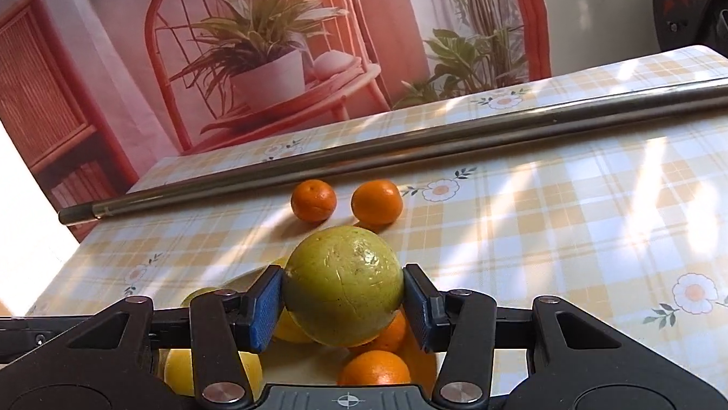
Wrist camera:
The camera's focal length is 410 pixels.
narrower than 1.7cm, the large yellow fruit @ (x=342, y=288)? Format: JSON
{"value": false}

